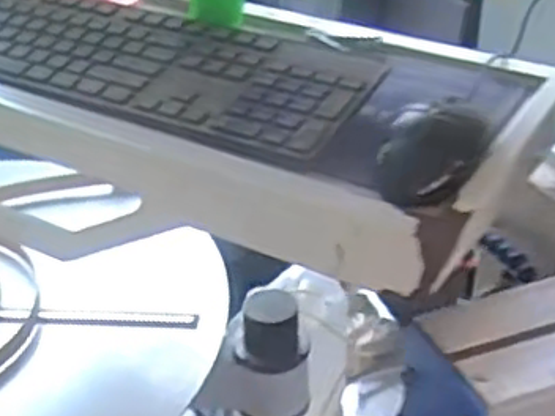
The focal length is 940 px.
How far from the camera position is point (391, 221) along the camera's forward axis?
1.740ft

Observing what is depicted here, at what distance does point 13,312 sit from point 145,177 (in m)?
0.435

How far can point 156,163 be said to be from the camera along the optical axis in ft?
1.977

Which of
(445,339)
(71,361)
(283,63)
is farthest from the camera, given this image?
(71,361)

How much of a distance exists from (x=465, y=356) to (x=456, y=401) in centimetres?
2.5

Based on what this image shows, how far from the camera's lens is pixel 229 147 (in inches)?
23.44

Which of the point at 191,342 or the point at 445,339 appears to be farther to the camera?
the point at 191,342

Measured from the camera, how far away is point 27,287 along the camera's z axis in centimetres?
99.4

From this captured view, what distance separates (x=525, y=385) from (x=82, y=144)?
32.0cm

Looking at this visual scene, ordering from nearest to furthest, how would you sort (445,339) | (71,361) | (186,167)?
(445,339), (186,167), (71,361)

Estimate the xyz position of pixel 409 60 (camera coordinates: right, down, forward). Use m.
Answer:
(0.092, -0.103, 0.676)

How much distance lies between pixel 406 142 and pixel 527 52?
1.377 feet

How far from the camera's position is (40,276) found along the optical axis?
99.5 cm

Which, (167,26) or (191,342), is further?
(191,342)

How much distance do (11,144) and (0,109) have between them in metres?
0.027

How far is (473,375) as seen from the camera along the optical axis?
1.691 feet

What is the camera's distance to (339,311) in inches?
44.28

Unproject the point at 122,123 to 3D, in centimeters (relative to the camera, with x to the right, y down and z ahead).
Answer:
(-10.4, -5.7, 62.6)

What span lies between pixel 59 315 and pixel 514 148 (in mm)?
563

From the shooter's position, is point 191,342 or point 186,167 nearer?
point 186,167

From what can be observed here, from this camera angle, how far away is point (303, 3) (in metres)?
1.993

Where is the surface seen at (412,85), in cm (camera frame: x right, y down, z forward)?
(9.2, -8.4, 66.3)

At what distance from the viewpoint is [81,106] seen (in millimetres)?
647
